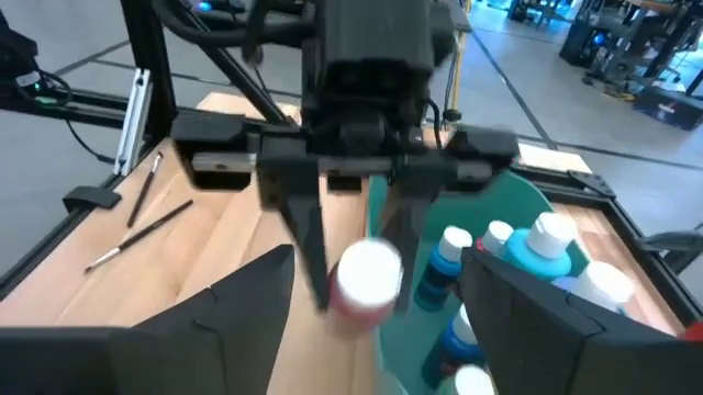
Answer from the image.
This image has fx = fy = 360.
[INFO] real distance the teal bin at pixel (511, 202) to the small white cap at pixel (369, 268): 31.9 centimetres.
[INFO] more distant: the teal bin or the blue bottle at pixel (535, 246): The teal bin.
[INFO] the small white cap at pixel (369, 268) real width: 2.6 centimetres.
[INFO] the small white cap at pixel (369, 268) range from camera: 14.7 centimetres.
